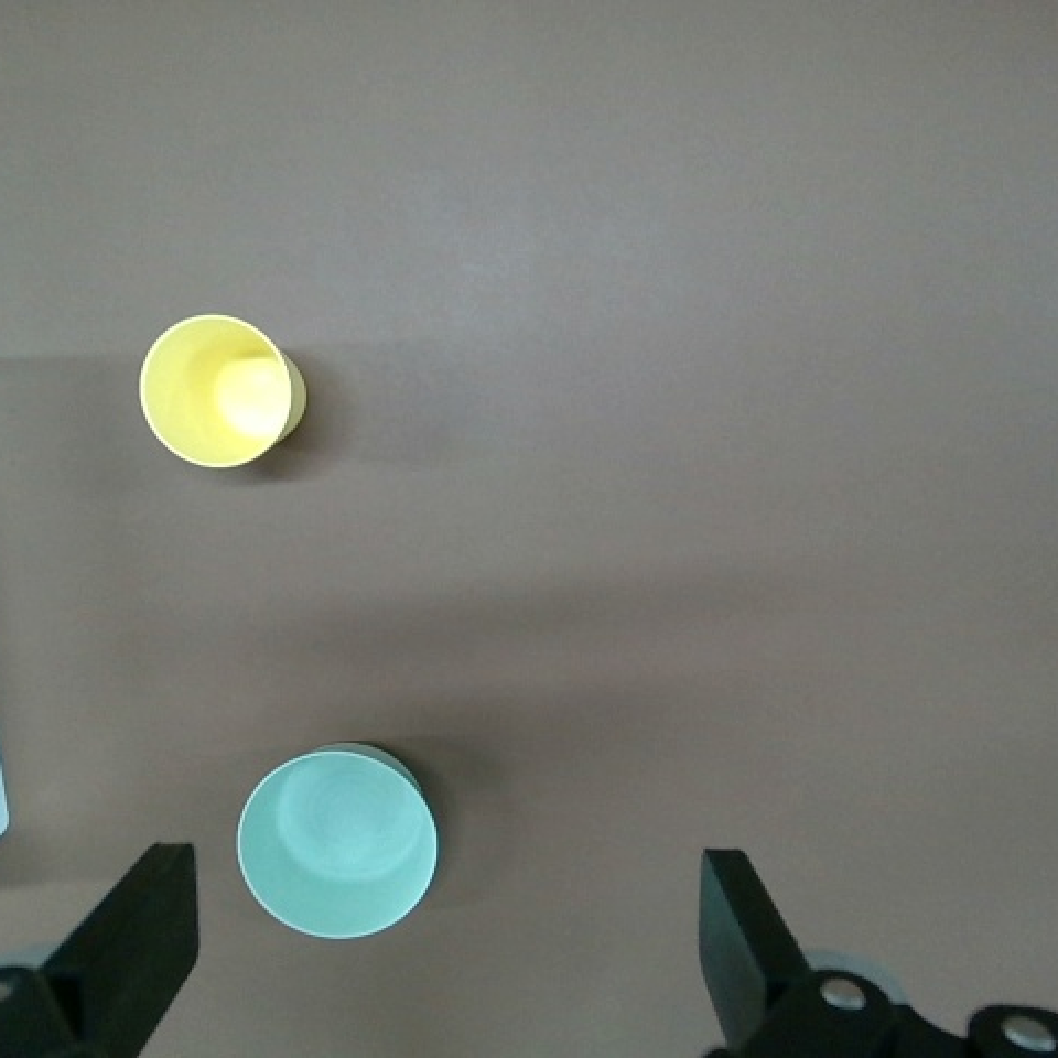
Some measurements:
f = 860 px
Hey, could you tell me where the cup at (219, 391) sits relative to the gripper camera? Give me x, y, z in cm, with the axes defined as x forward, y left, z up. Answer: (50.5, 17.1, 8.7)
